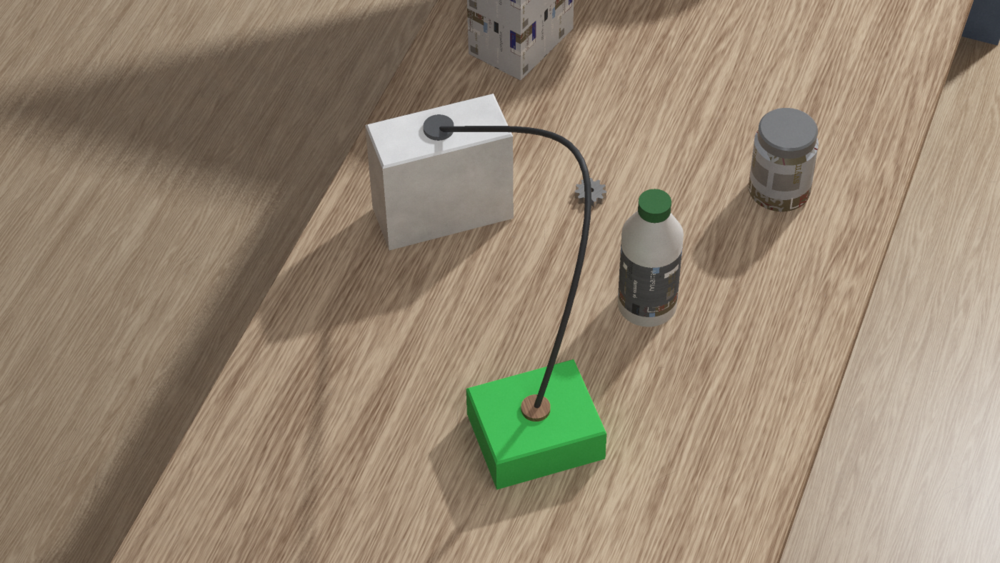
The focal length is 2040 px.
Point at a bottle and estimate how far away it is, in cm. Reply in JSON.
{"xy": [650, 261], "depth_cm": 186.5}
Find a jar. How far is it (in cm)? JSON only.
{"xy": [783, 159], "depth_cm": 196.8}
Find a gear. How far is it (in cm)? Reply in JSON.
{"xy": [596, 193], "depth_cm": 203.5}
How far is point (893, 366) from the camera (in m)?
2.675
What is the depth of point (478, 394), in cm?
183.8
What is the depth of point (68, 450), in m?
2.605
